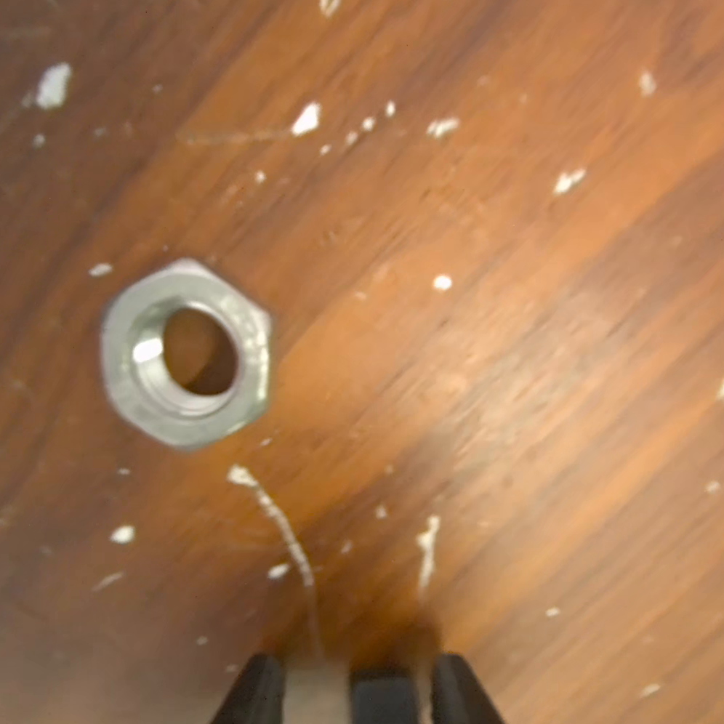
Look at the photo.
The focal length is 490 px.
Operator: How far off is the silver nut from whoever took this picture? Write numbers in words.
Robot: seven centimetres
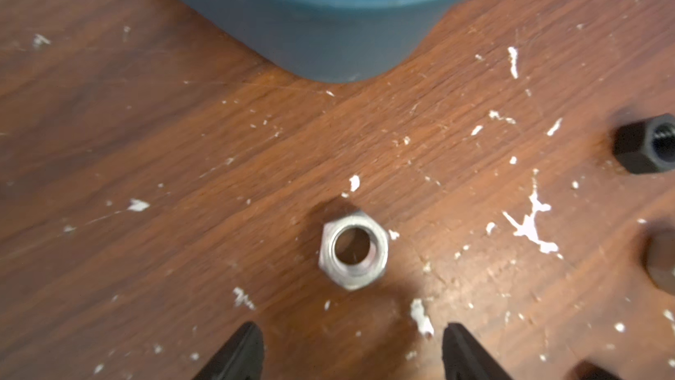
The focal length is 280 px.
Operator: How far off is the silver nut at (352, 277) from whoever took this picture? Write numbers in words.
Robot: ten centimetres
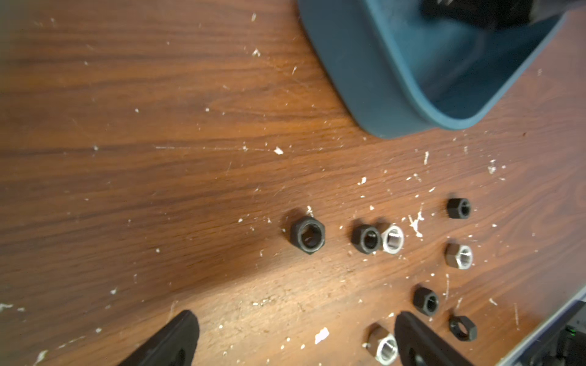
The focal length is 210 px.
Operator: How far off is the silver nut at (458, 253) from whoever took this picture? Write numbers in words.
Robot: twenty-one centimetres
